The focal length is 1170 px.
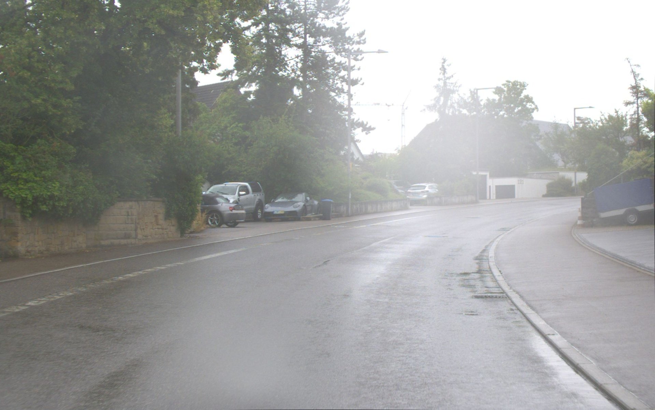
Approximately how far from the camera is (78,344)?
11.1m

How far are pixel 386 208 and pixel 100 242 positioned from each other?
37.5 meters

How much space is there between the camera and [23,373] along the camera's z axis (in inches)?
369

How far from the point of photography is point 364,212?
59.1 m

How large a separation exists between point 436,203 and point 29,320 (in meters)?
64.8

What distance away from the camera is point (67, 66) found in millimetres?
25180

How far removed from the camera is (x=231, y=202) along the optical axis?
44.6m

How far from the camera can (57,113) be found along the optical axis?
25422 millimetres

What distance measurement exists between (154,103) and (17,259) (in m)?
7.43

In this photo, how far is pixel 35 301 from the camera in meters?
15.0

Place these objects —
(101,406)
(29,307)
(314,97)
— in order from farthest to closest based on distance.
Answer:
(314,97), (29,307), (101,406)

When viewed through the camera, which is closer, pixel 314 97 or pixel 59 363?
pixel 59 363

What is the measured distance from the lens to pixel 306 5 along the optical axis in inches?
2446

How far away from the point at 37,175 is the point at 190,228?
1035 centimetres

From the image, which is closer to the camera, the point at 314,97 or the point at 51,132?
the point at 51,132

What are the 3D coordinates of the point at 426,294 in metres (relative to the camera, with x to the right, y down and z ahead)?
(1.48, 1.35, 16.99)

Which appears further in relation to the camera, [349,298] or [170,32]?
[170,32]

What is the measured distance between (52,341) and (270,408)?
400 cm

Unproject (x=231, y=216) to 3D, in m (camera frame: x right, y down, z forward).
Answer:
(-3.56, 0.60, 44.38)

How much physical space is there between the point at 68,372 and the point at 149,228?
68.4 feet

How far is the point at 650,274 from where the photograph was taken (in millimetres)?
18893

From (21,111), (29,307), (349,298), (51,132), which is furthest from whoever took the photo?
(51,132)

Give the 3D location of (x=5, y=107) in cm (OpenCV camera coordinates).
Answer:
(-653, -189, 2383)
